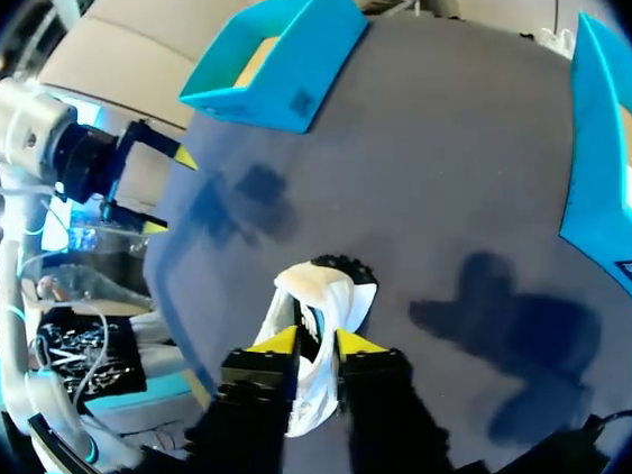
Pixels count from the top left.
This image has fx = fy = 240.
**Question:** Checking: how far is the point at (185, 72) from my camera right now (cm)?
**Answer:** Close to 136.7 centimetres.

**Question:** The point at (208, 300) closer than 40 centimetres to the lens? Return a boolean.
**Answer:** False

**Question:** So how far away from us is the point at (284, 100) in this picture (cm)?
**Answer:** Approximately 31.2 centimetres.

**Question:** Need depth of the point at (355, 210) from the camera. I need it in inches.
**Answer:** 12.4 inches or so.

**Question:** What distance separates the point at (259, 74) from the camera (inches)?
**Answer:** 10.2 inches.

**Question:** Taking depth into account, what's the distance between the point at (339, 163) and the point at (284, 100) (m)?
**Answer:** It's about 0.130 metres.

